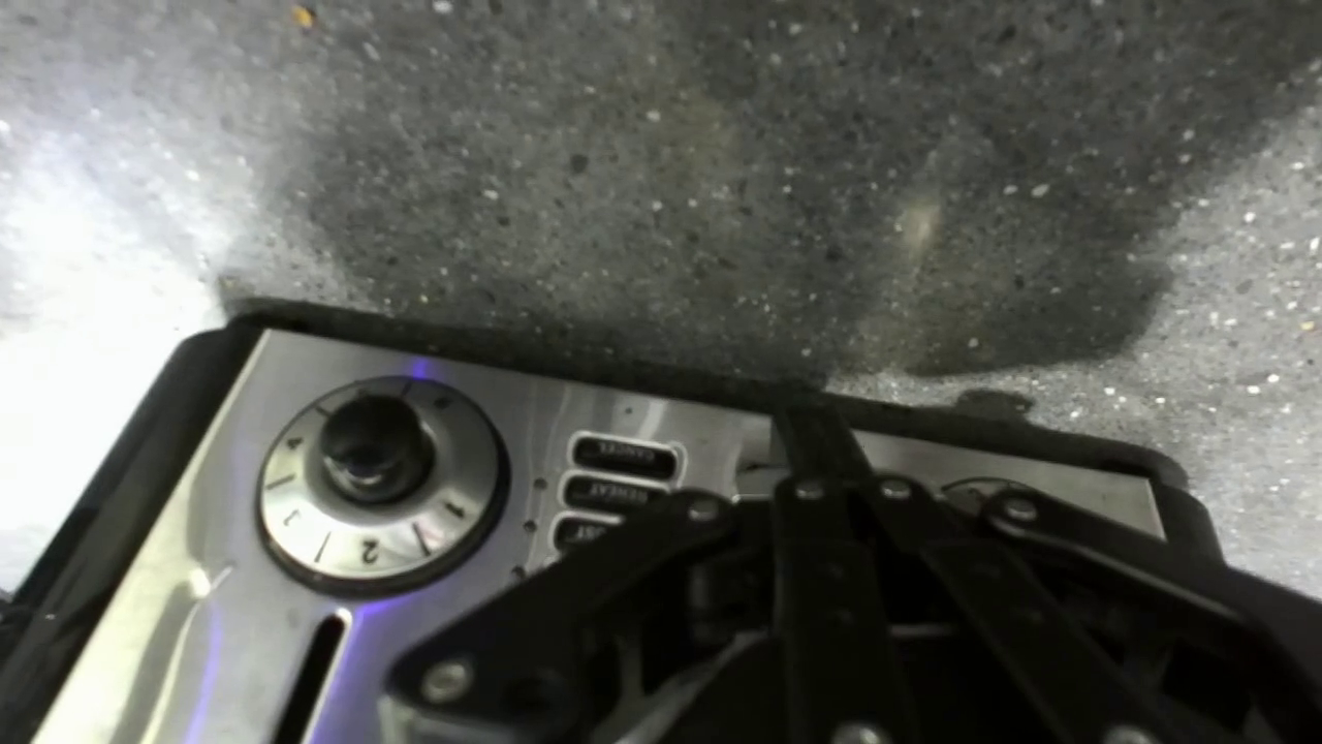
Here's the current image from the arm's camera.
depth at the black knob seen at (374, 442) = 14.7 centimeters.
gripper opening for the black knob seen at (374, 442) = 2.0 centimeters.
